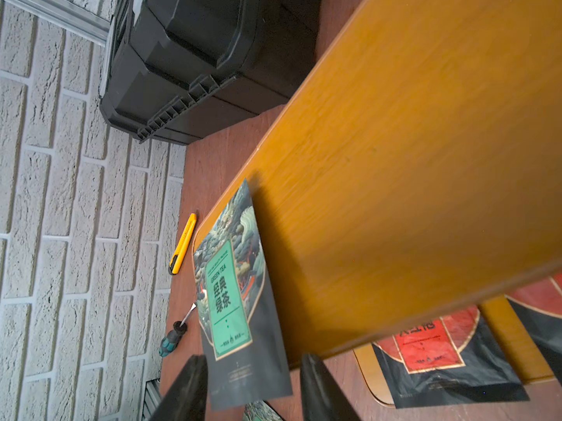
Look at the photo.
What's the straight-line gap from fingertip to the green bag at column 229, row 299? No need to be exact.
About 4cm from the green bag at column 229, row 299.

